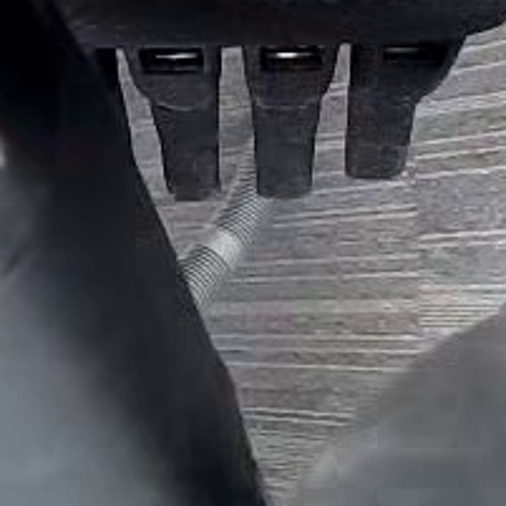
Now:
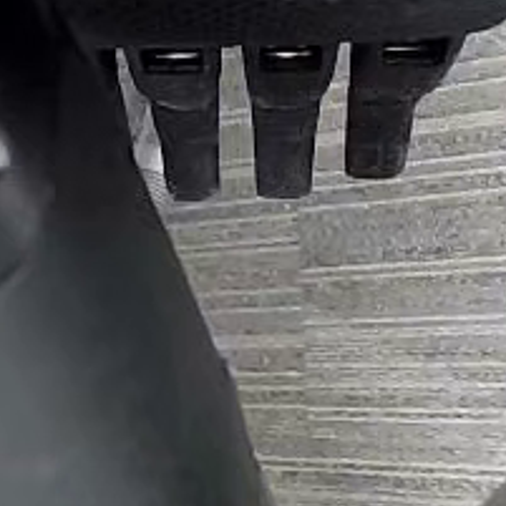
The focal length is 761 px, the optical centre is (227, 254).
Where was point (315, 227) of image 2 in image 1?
[434, 194]
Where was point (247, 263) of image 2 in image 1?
[365, 228]
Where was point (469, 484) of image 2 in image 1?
out of view
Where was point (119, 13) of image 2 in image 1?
on the gripper
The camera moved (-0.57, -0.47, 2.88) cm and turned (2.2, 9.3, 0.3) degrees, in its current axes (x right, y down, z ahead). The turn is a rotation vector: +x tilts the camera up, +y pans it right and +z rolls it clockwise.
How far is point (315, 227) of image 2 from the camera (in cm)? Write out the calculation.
In image 1: (434, 194)
Lens distortion: small
With the camera's turn undone = (434, 194) rotated by (-2.2, -9.3, -0.3) degrees = (305, 224)
Disparity in x = 305 - 315 = -10 px
Pixels from centre = 305 - 227 = 78 px
Depth = (focal length × move right - pixels from centre × move ahead) / disparity = (761 × (-0.57) - 78 × 2.88) / (-10) = (-433.77 - 224.64) / (-10) = -658.41 / (-10) = 65.8 cm
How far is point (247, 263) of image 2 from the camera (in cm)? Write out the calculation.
In image 1: (365, 228)
Lens distortion: small
With the camera's turn undone = (365, 228) rotated by (-2.2, -9.3, -0.3) degrees = (240, 257)
Disparity in x = 240 - 247 = -7 px, too small to triangulate
Depth by eye ≈ 69.2 cm
